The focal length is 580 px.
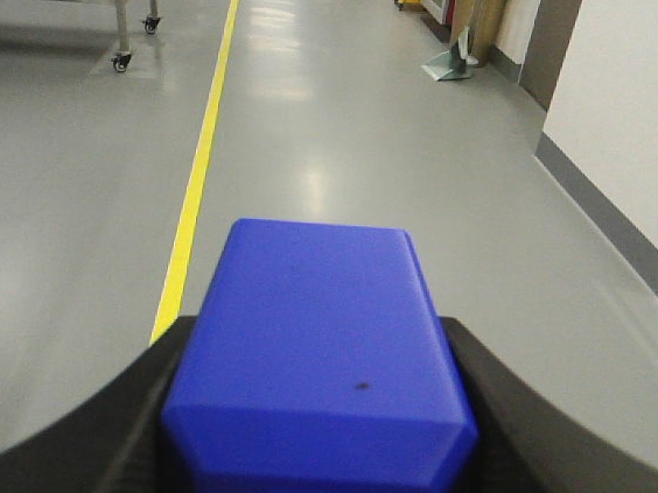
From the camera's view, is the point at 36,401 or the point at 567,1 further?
the point at 567,1

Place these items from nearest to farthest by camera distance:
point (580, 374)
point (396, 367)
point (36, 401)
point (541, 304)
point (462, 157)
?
1. point (396, 367)
2. point (36, 401)
3. point (580, 374)
4. point (541, 304)
5. point (462, 157)

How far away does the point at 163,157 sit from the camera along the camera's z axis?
2.23 m

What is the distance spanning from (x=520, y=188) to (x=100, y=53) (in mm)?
2326

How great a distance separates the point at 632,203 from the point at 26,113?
2.36 m

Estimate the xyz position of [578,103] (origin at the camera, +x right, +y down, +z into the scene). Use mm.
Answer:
(936, -542, 2188)

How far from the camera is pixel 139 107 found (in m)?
2.59

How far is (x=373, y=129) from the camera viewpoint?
2.63 metres

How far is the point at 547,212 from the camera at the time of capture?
2153mm

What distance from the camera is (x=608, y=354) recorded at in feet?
5.17

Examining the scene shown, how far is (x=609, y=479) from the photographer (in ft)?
0.24

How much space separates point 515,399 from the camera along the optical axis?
0.09 m

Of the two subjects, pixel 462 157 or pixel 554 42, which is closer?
pixel 462 157

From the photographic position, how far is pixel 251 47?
136.50 inches

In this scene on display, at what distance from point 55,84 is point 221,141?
3.171ft

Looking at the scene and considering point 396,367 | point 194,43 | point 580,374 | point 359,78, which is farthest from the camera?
point 194,43

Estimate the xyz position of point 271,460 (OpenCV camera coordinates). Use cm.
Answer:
(-0.8, 3.0, 8.3)

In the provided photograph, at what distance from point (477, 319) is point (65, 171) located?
150.8 cm

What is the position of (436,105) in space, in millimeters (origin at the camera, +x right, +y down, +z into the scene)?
(551, -721, 2940)

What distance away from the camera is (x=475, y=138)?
2644mm

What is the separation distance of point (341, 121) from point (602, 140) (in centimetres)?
111.3

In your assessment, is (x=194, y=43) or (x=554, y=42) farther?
(x=194, y=43)

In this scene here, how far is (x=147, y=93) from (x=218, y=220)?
1.16 metres
